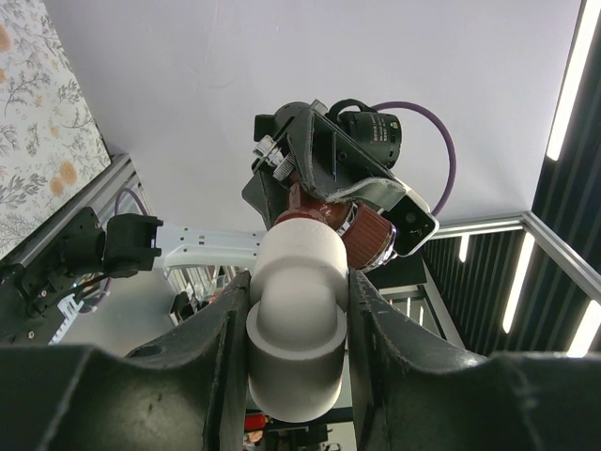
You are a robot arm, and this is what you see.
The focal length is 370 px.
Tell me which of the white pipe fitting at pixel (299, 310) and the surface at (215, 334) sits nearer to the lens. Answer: surface at (215, 334)
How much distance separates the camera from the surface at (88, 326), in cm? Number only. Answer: 60
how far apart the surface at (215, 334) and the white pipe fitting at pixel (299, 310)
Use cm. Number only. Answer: 4
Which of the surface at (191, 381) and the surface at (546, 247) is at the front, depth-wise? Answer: surface at (191, 381)
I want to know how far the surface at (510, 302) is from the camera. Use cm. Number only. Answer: 330
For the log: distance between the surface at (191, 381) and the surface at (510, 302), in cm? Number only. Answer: 379
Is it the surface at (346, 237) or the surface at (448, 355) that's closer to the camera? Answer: surface at (448, 355)
